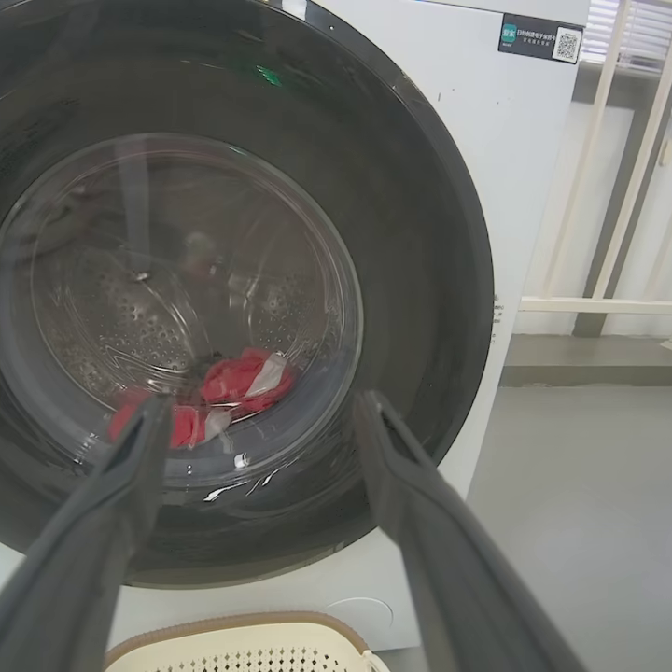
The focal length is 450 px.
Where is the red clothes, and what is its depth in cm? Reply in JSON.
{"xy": [243, 377], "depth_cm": 47.6}
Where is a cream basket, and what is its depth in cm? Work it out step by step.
Pixel: (252, 645)
Opposite edges: (126, 641), (363, 641)
Span in pixels = 363 - 126 = 237 px
Actual span ≈ 23.4 cm
Distance from the camera = focal length × actual span / span in pixels = 450 × 23.4 / 237 = 44.4 cm
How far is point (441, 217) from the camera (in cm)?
30.3
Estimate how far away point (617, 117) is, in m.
1.180
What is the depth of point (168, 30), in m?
0.250
